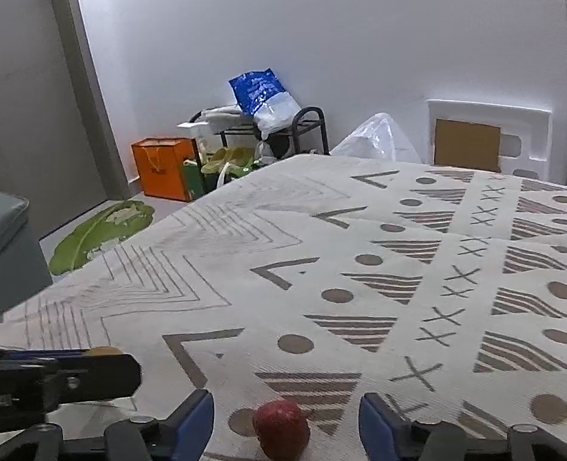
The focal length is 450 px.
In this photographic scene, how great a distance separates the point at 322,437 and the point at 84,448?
119 mm

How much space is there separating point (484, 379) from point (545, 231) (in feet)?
0.524

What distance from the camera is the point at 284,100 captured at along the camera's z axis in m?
1.854

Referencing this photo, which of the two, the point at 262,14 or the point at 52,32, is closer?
the point at 262,14

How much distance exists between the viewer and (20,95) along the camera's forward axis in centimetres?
217.3

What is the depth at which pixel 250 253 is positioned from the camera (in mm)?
324

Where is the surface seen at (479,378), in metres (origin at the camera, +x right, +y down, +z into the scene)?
(0.087, 0.063, 0.177)

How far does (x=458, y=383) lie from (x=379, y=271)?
10.7cm

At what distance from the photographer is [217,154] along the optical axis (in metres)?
2.117

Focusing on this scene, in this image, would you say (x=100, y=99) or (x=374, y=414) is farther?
(x=100, y=99)

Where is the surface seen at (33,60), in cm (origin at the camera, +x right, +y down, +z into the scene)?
(-144.1, -104.8, 219.9)

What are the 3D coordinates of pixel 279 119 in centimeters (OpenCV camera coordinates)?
(-1.6, -45.5, 179.6)

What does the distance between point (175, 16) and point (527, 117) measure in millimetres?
1725

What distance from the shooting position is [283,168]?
491 mm

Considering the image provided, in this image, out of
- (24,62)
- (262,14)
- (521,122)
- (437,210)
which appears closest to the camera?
(437,210)

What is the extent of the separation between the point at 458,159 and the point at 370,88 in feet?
1.471

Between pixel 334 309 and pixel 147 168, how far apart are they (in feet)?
8.132

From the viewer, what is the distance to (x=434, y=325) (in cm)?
21.6

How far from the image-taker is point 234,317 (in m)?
0.250

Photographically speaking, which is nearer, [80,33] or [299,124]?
[299,124]

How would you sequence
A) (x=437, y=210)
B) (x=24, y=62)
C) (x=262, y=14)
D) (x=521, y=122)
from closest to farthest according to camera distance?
(x=437, y=210) < (x=521, y=122) < (x=262, y=14) < (x=24, y=62)

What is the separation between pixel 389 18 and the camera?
151.1cm

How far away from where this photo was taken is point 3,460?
0.219 feet
